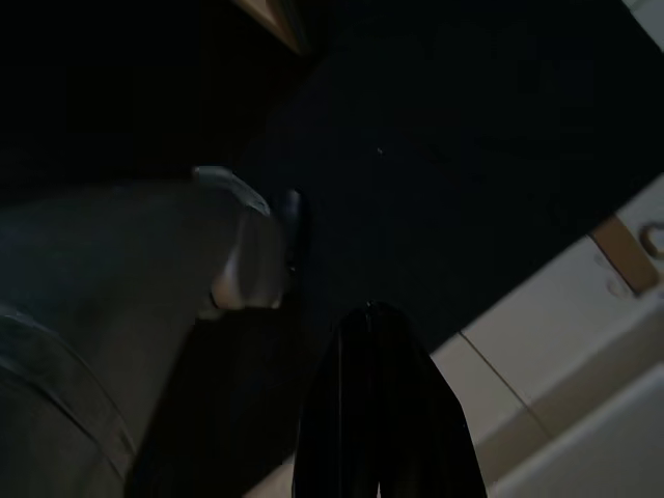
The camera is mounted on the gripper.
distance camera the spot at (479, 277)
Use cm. 61.8
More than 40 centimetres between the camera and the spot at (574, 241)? Yes
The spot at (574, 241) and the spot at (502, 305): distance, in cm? 13.5
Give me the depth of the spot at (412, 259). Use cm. 62.3
